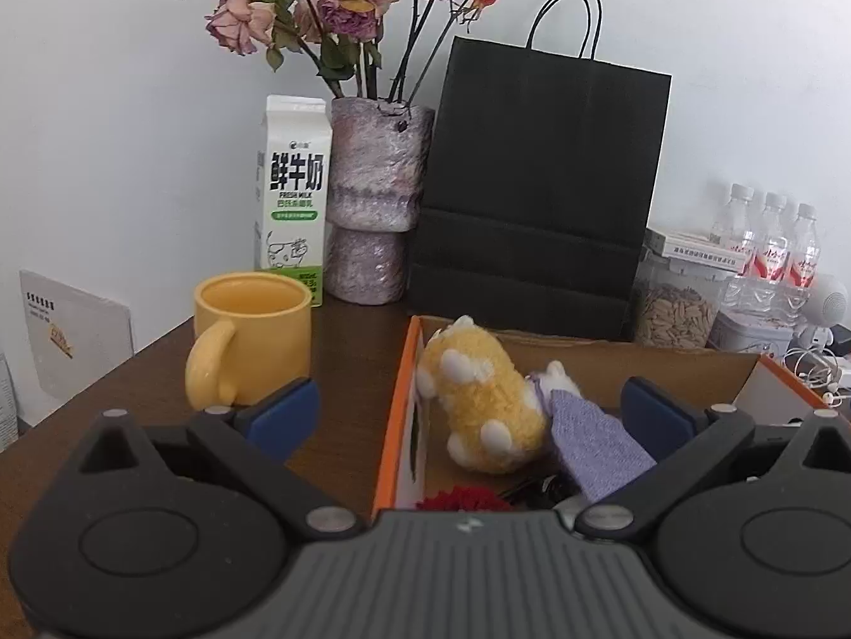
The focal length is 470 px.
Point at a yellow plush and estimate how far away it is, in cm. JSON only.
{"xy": [484, 411], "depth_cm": 27.6}
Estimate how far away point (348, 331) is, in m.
0.48
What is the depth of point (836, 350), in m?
0.58
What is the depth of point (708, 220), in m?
0.61
